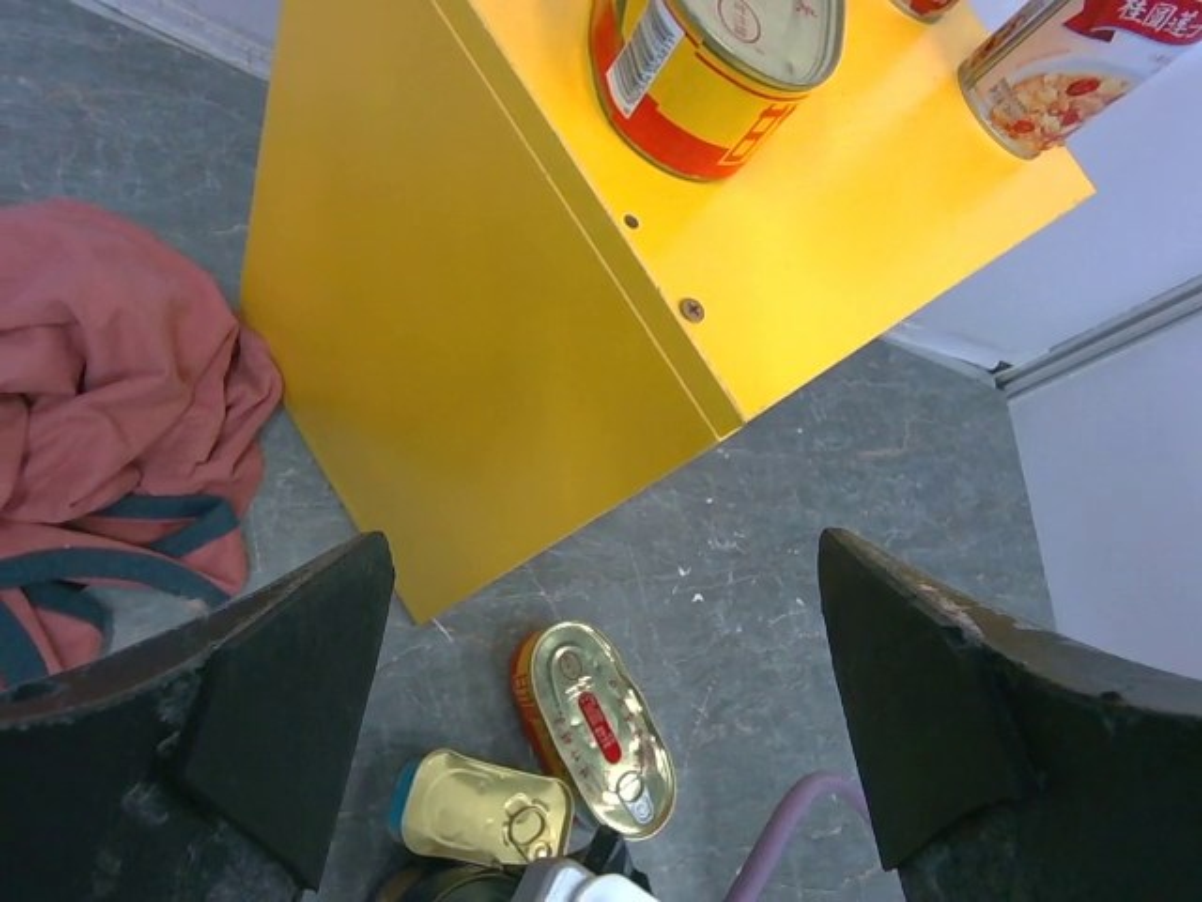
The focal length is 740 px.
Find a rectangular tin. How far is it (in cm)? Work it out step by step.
Position in the image: (586, 718)
Opposite edges: (543, 631), (645, 837)
Size in the image = √((645 - 543)² + (837 - 631)²) = 230 px
True size ≈ 14.6 cm
Distance = focal length × true size / size in the image = 740 × 14.6 / 230 = 47.0 cm
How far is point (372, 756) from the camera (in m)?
0.445
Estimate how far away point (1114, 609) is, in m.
0.817
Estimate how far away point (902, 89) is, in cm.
33.9
